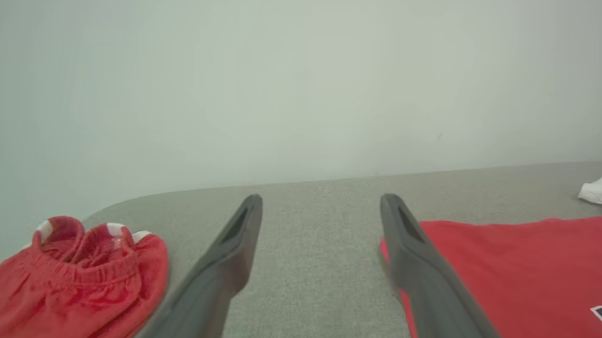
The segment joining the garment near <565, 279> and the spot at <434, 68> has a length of 16.3 inches.
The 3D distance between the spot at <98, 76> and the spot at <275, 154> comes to 12.9 inches.
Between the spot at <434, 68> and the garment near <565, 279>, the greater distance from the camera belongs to the spot at <434, 68>.
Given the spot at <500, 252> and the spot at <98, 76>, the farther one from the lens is the spot at <98, 76>.
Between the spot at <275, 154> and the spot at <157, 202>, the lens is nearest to the spot at <157, 202>.
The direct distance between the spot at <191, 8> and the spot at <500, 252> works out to 21.4 inches.
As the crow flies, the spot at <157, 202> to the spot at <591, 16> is 31.7 inches.
